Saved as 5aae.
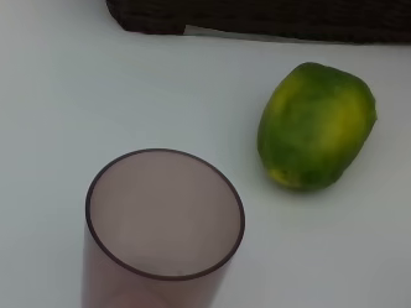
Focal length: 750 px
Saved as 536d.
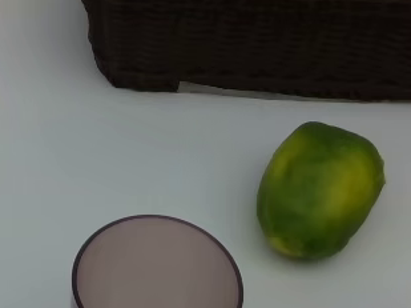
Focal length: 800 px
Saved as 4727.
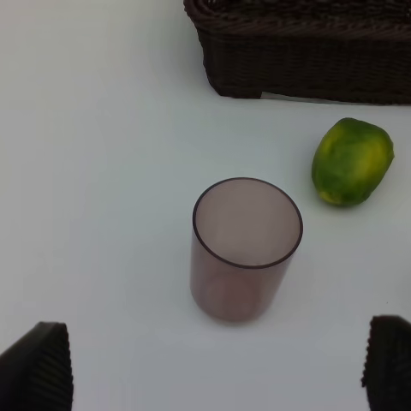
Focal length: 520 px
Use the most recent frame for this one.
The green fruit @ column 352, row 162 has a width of 6.0 centimetres.
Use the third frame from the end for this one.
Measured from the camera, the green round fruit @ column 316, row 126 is 42.8 centimetres away.
